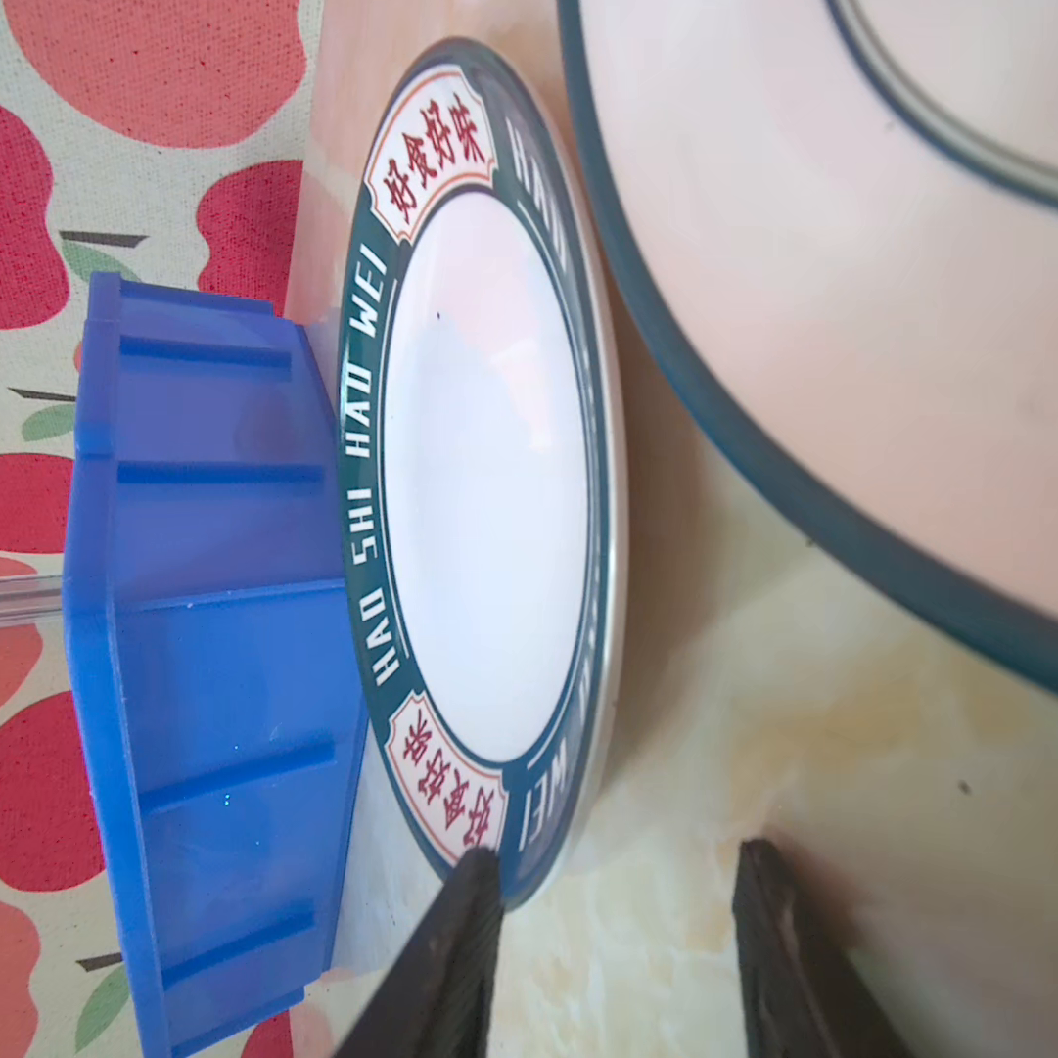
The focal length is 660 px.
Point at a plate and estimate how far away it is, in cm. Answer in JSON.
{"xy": [479, 370], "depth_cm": 16.0}
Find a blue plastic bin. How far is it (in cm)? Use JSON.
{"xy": [217, 692], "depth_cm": 24.3}
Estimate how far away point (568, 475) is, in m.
0.12
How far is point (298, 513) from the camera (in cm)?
26.0
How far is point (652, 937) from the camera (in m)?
0.12
